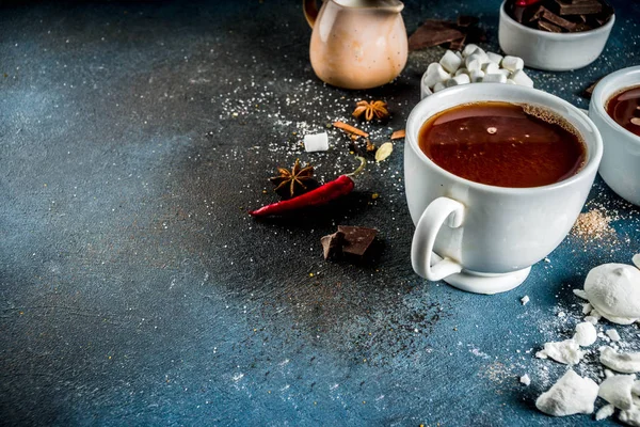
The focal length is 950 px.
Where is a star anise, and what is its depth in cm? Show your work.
Position in the image: (294, 180)
Edges: (274, 185), (313, 176)
Span in pixels = sqrt((313 - 274)^2 + (185 - 176)^2) = 40 px
Actual span: about 2.4 cm
Depth = focal length * actual span / span in pixels = 950 * 2.4 / 40 = 57.0 cm
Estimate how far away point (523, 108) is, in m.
0.517
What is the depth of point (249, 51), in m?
0.736
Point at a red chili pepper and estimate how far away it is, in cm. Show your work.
Position in the image: (313, 195)
Edges: (253, 216), (364, 167)
Span in pixels = sqrt((364 - 253)^2 + (216 - 167)^2) = 121 px
Actual span: about 7.3 cm
Depth = focal length * actual span / span in pixels = 950 * 7.3 / 121 = 57.3 cm
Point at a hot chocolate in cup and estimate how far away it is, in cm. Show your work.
Position in the image: (485, 211)
Edges: (436, 280), (558, 98)
Span in pixels = sqrt((558 - 436)^2 + (280 - 98)^2) = 219 px
Actual span: about 10.9 cm
Depth = focal length * actual span / span in pixels = 950 * 10.9 / 219 = 47.3 cm
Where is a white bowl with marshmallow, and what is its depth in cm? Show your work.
Position in the image: (473, 70)
Edges: (422, 75), (524, 66)
Span in pixels = sqrt((524 - 422)^2 + (75 - 66)^2) = 102 px
Actual span: about 6.9 cm
Depth = focal length * actual span / span in pixels = 950 * 6.9 / 102 = 64.3 cm
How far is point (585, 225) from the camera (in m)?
0.557
